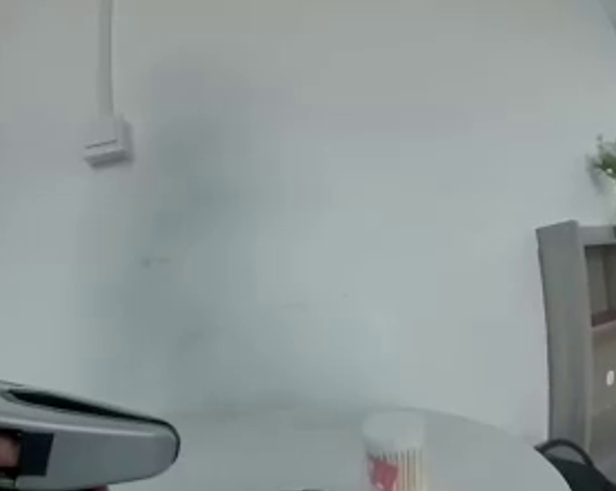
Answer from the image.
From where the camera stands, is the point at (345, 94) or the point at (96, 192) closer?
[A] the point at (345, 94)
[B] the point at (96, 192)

B

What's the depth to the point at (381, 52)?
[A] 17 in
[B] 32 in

B

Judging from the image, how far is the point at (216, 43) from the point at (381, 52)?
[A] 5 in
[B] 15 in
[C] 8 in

B

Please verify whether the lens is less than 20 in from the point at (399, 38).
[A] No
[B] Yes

A

